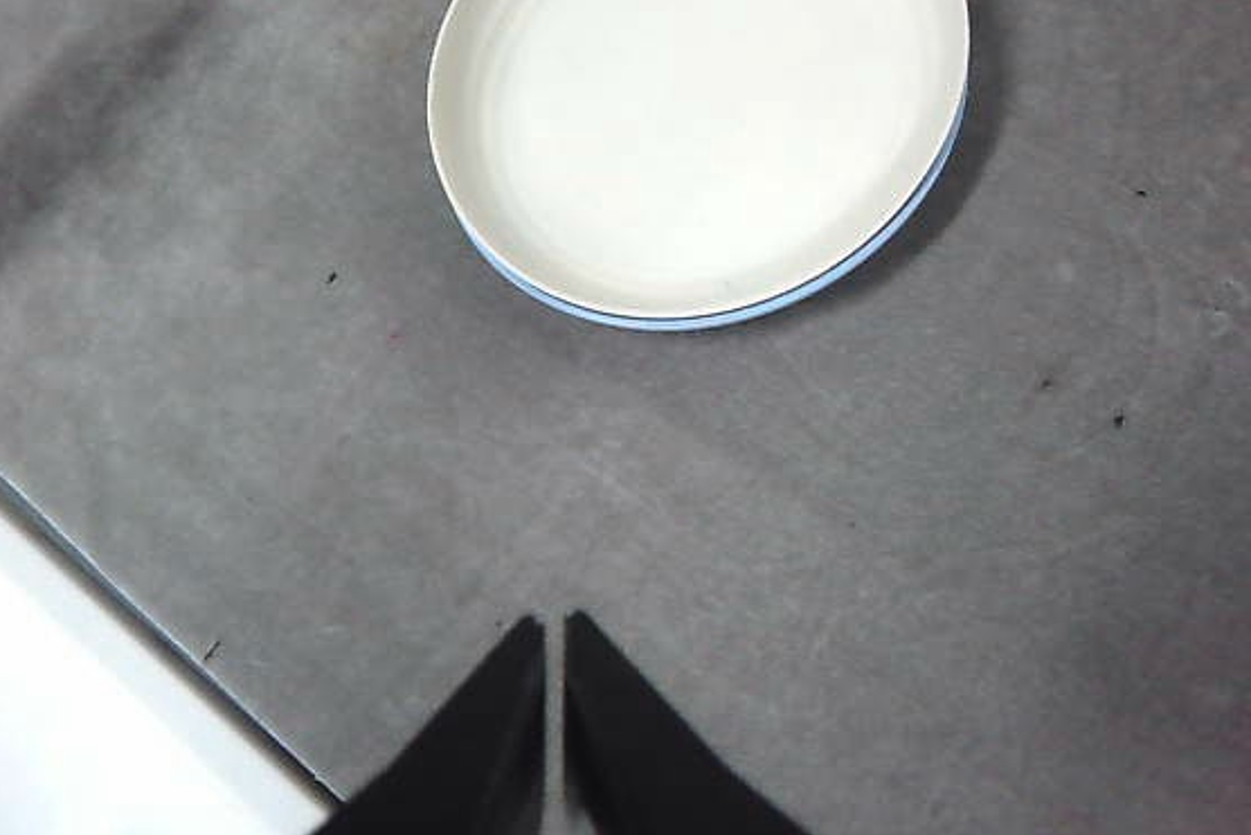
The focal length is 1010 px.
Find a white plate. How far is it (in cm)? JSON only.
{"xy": [698, 68], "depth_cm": 40.7}
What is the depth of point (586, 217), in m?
0.397
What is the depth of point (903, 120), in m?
0.365
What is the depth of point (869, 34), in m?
0.384
